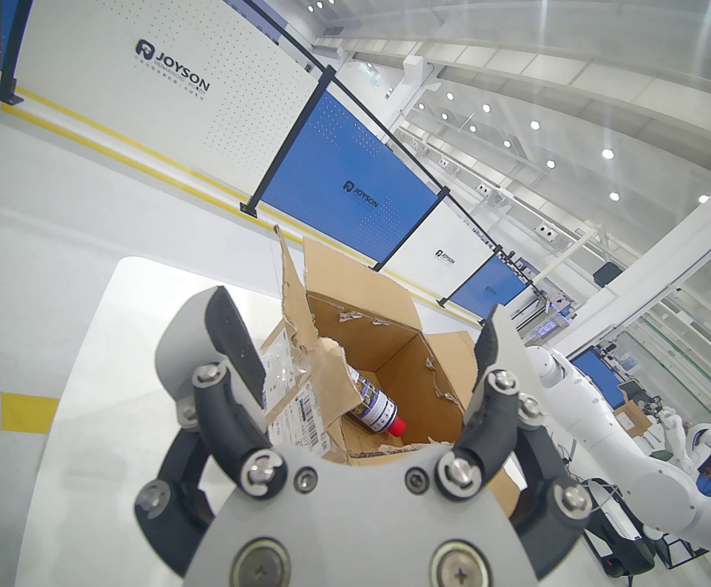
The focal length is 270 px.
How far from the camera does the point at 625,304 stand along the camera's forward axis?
15.902 feet

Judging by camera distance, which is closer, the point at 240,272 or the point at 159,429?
the point at 159,429

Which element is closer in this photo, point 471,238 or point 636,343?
point 471,238

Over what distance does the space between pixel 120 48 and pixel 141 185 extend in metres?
0.750

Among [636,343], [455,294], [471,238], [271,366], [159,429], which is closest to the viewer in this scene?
[159,429]

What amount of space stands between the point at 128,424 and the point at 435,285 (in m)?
3.469

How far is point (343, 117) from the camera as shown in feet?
6.151

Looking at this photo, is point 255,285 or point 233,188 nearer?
point 255,285

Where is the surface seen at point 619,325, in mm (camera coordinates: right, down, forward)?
(5059, 627, 4939)

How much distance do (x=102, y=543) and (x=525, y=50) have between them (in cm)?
914.9

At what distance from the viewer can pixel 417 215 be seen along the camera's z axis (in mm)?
2655

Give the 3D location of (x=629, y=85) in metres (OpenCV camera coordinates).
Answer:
(5.490, -4.301, 4.706)

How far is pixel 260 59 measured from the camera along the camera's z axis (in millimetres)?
1529

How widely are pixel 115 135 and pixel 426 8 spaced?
29.506 feet

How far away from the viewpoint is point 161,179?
5.389ft

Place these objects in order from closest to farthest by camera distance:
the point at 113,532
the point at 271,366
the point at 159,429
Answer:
the point at 113,532 → the point at 159,429 → the point at 271,366

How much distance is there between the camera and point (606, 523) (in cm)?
173.9

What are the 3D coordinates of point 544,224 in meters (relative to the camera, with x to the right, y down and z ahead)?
(4.739, -1.816, 6.779)

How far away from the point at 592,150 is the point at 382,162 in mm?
7059

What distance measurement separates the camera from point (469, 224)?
9.620ft

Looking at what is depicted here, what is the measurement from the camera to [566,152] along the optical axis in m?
6.495

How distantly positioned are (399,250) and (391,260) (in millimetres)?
138

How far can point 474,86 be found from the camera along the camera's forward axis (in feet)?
24.008
